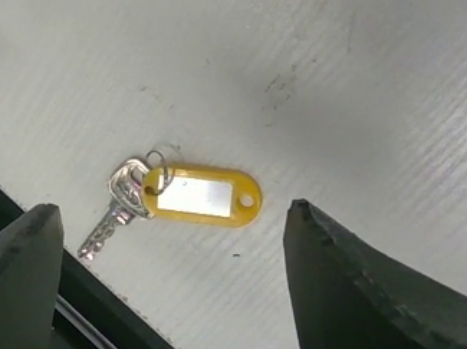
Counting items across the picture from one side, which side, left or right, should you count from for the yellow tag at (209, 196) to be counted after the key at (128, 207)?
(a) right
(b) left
b
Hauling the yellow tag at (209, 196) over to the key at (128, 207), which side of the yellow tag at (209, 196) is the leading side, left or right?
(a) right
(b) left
b
